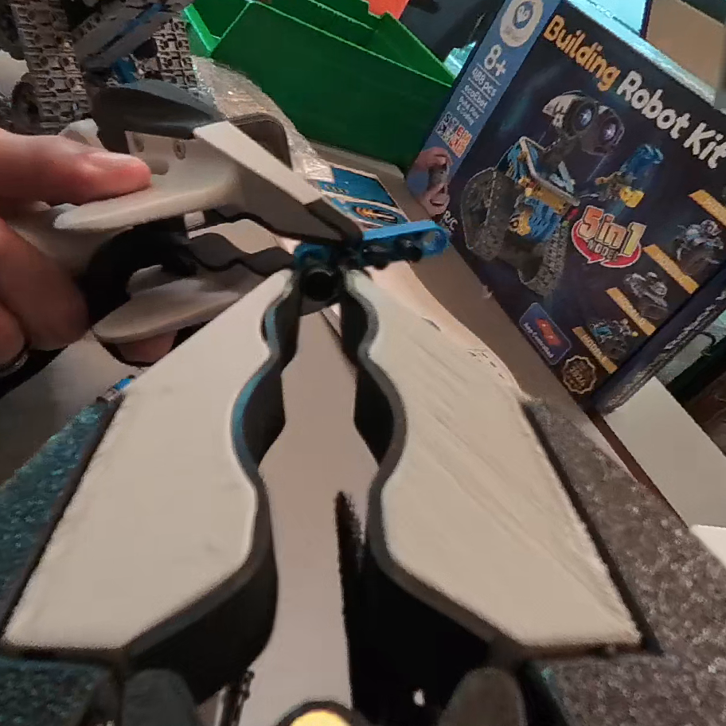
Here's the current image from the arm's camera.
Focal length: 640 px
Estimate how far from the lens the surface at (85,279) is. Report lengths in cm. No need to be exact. 20 cm
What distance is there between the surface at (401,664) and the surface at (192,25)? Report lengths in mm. 607 mm
